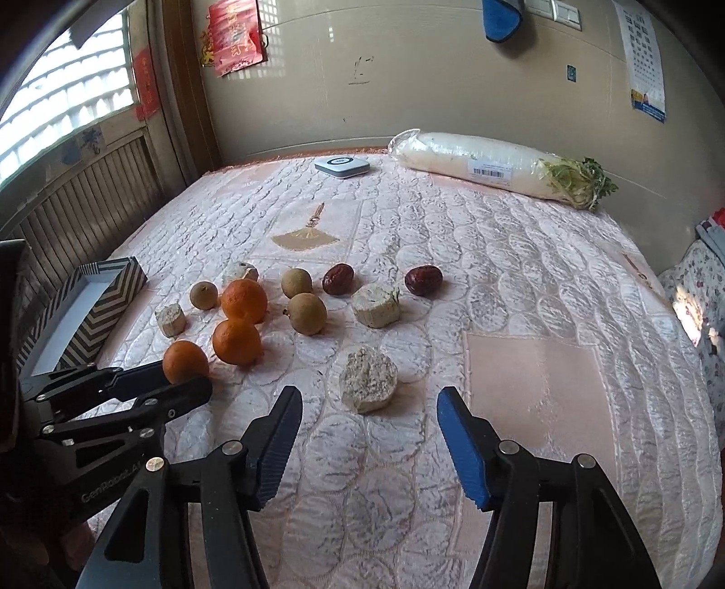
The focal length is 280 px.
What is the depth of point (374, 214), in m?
0.291
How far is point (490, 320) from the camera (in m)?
0.179
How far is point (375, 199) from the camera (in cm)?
31.8
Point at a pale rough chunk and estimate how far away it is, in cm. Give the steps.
Pixel: (368, 379)
Edge pixels: (356, 411), (380, 351)
Size in pixels = sqrt((380 - 356)^2 + (411 - 351)^2) = 65 px
True size ≈ 3.4 cm
Distance from the camera = focal length * true size / size in pixels = 280 * 3.4 / 65 = 14.6 cm
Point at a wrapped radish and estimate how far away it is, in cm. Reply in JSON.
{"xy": [490, 166], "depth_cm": 29.6}
